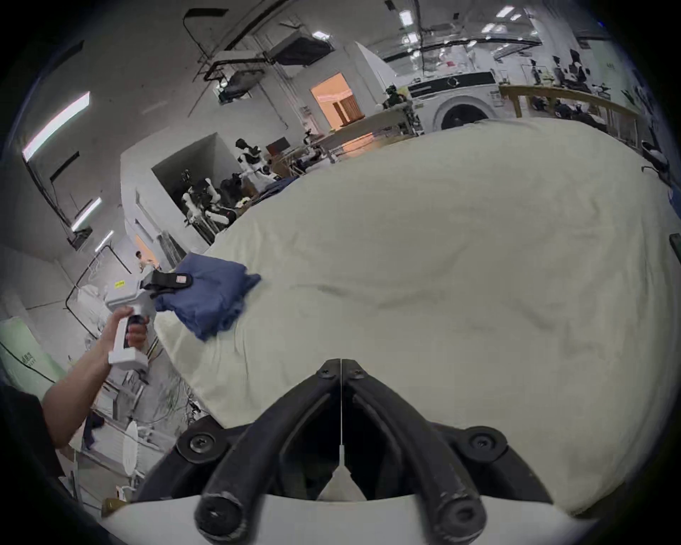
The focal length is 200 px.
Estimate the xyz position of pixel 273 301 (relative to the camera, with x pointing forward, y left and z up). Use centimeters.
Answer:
(28.9, 10.0, -4.3)

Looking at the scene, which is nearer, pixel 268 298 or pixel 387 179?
pixel 268 298

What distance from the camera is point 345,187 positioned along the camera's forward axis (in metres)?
0.535

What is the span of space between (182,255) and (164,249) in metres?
0.435

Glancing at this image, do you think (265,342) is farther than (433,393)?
Yes

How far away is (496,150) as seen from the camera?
12.78 inches

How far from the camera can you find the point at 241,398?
0.188m

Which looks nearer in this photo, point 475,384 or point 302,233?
point 475,384

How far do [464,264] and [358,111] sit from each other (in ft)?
22.204

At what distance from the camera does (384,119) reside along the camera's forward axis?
1152mm

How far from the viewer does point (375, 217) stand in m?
0.329

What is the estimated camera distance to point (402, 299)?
0.189 metres

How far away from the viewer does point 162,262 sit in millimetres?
3090

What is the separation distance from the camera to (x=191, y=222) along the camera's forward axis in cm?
260.1

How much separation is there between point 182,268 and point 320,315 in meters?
0.358

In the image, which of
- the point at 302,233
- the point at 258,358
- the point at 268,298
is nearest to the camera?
the point at 258,358

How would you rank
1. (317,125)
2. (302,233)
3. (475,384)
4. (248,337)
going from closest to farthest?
(475,384)
(248,337)
(302,233)
(317,125)

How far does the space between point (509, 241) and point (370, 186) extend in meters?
0.350

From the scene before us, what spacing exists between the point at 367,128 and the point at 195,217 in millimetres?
2695

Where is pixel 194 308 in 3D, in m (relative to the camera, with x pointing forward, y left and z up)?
(0.301, 0.264, -0.066)

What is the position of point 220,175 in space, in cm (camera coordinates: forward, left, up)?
(449.5, 329.8, 267.0)

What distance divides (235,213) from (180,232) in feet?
5.111

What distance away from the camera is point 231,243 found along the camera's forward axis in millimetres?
701
